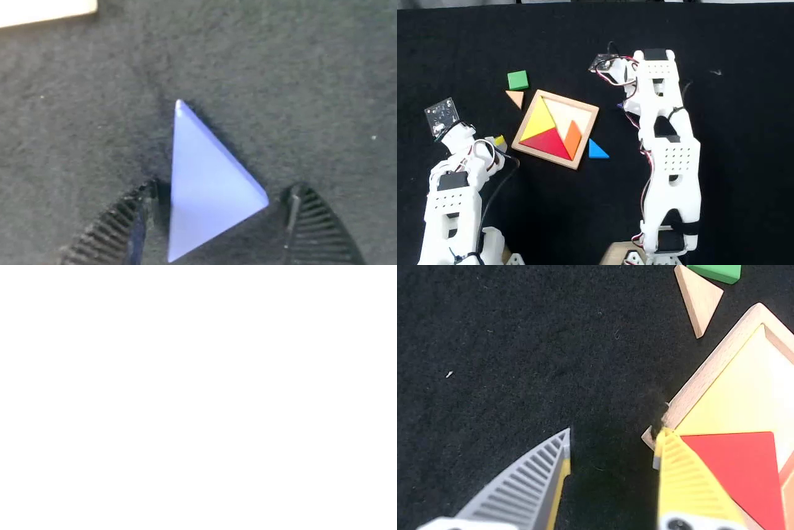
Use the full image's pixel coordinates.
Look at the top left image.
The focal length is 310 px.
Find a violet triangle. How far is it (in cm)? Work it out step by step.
Position in the image: (208, 180)
Edges: (171, 180), (259, 184)
Apparent size = sqrt((259 - 171)**2 + (184 - 180)**2) = 88 px
True size ~ 3.2 cm
Distance from the camera = focal length * true size / apparent size = 310 * 3.2 / 88 = 11.3 cm
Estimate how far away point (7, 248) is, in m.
0.138
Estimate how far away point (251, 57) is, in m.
0.094
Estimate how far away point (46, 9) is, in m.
0.083
